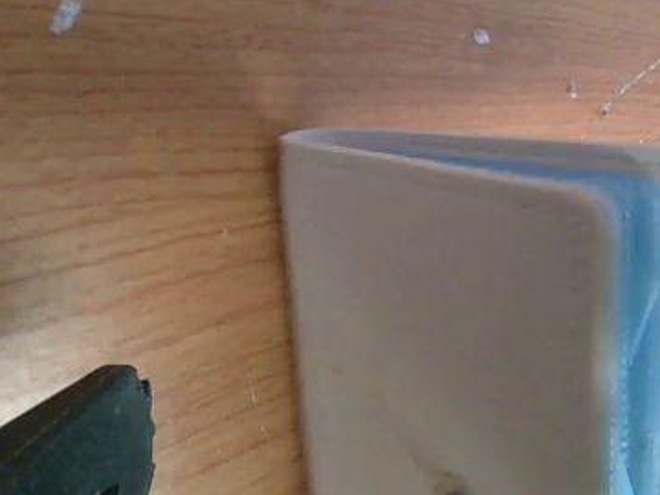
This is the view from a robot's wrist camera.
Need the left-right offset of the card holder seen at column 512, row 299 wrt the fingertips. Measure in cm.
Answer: right by 1.2
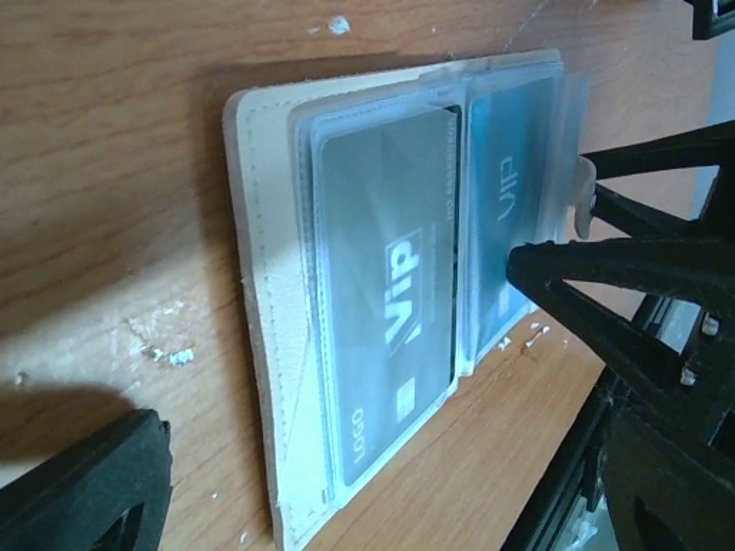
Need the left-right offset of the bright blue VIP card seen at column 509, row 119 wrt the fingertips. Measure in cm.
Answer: right by 3.8
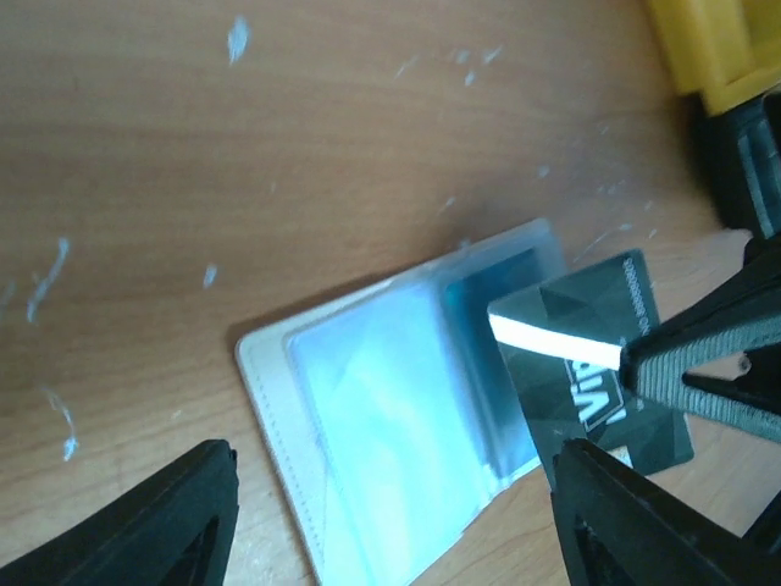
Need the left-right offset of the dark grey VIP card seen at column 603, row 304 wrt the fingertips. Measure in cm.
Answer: right by 7.1
